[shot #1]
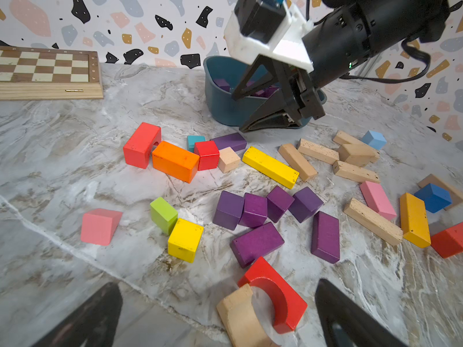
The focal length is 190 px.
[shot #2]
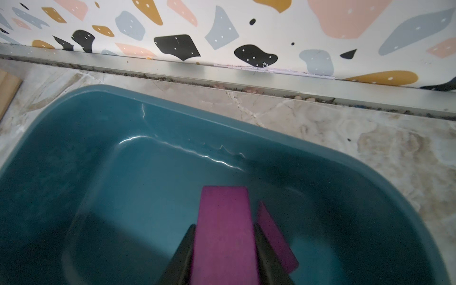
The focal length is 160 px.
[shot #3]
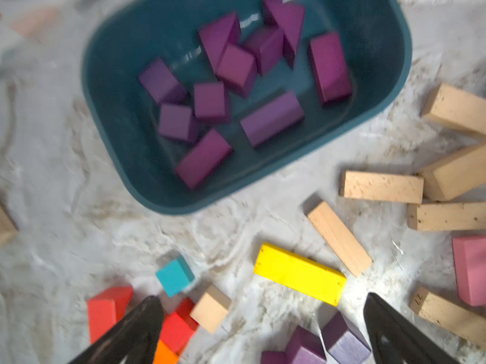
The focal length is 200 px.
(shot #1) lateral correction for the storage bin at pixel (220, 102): Right 0.3 centimeters.
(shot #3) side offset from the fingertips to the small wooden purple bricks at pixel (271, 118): Right 0.8 centimeters.
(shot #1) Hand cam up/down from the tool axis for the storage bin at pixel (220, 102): Up.
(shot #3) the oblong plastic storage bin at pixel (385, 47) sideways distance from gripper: Right 10.4 centimeters.
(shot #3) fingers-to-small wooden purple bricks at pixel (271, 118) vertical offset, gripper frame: Up 5.4 centimeters.
